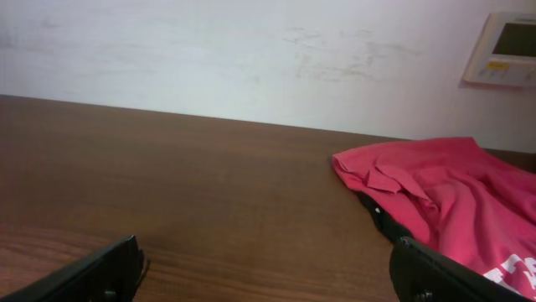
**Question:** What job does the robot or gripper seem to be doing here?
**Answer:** Possibly handling or folding a cloth

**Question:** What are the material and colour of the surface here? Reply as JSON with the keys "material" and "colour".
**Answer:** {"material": "wood", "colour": "brown"}

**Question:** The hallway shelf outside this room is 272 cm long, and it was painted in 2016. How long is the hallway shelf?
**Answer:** 272 cm

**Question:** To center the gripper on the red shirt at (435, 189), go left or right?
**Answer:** Right.

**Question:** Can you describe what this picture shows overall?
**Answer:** A crumpled pinkish-red cloth with some white lettering lies on the right side of a brown wooden surface, with something black partly under it. Behind it is a white wall with faint scuffs and a pale device with a dark screen at the upper right. Two dark gripper fingers reach in from the bottom edge.

